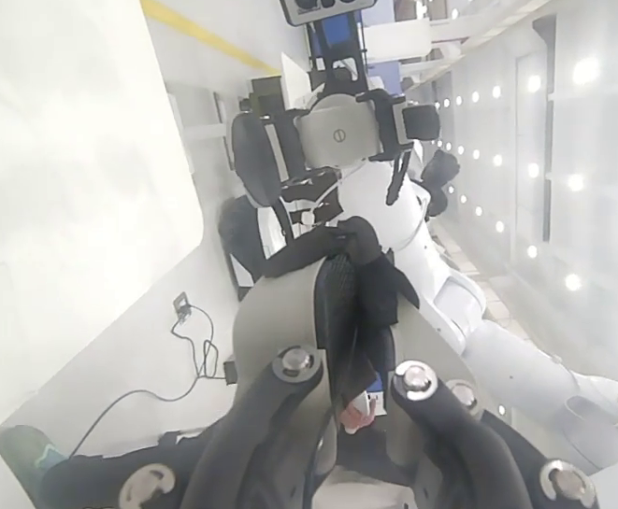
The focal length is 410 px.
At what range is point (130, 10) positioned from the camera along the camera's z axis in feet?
1.96

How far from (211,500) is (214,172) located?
105.09 inches

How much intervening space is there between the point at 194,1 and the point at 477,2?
5.11m

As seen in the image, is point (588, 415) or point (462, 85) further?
point (462, 85)

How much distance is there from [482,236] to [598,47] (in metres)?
2.89

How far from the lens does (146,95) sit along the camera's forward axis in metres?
0.60

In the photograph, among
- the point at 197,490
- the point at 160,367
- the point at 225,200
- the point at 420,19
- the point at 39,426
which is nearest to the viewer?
the point at 197,490

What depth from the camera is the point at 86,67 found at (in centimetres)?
49.0

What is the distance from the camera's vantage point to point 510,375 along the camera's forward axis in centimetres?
52.9

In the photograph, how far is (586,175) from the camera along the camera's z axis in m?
4.79

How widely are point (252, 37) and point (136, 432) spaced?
3327 millimetres

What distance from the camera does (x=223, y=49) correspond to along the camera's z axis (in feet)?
9.93

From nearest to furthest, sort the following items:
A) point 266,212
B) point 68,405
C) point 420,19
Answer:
point 68,405 < point 266,212 < point 420,19

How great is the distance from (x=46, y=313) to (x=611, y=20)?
5995 millimetres

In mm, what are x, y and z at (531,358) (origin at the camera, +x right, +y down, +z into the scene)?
(312, 145, 532)

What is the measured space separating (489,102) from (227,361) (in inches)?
235.02

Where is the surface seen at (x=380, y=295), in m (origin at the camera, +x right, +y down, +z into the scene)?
(0.021, 0.012, 0.114)

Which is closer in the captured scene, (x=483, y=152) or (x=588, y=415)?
(x=588, y=415)

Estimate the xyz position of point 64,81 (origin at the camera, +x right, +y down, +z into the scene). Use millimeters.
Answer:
(-230, -166, 454)

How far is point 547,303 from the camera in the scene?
18.264 feet

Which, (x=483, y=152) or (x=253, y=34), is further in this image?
(x=483, y=152)

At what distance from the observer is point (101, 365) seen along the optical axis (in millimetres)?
1450

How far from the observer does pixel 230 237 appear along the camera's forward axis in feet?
8.25
